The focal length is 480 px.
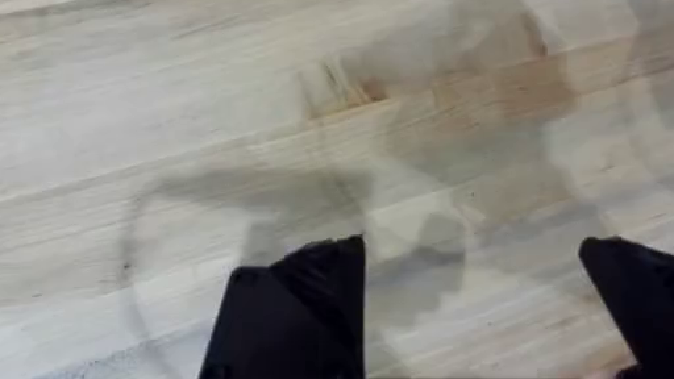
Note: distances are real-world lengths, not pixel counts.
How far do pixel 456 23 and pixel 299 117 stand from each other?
170 mm

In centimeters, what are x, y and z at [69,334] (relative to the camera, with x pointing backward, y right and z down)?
(-38.6, -21.1, 11.5)

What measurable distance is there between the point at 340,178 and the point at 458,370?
0.21 meters

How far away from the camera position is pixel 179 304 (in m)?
0.40

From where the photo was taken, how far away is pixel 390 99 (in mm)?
431

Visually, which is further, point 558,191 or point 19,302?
point 558,191

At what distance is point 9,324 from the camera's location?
38.1cm

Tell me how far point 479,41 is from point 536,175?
13.7cm

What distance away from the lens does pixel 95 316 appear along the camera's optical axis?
0.39 meters

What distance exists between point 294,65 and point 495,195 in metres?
0.22

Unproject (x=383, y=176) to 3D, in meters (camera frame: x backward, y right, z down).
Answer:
(-0.427, 0.042, -0.011)

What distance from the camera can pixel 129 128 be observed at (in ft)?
1.31

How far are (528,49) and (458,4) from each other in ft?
0.26

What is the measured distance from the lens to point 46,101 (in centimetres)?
39.2

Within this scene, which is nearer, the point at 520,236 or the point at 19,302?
the point at 19,302

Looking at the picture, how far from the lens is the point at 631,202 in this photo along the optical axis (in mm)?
461

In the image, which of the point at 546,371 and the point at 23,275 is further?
the point at 546,371

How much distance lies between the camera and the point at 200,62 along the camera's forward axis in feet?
1.34

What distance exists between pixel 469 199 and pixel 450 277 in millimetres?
74

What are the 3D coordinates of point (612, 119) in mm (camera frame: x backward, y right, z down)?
(-462, 272, -70)

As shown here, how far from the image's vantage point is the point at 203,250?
0.40 m
